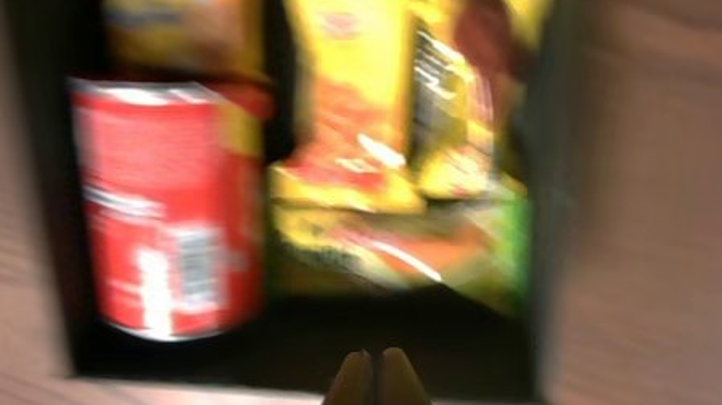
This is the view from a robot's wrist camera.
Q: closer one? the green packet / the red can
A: the red can
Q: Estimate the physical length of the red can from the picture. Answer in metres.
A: 0.102 m
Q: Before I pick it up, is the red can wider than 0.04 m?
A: yes
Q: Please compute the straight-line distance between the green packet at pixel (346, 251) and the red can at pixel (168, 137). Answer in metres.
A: 0.094 m
